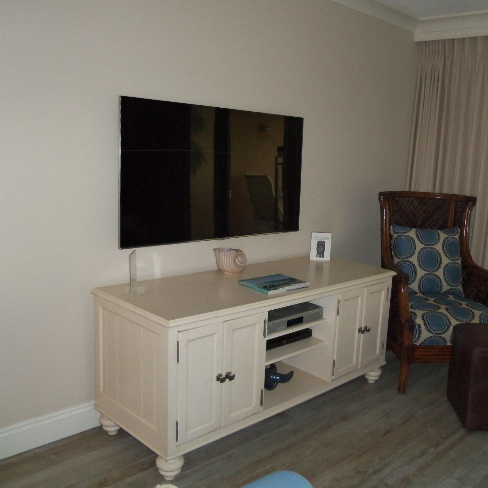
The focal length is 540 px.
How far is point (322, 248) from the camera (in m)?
3.43
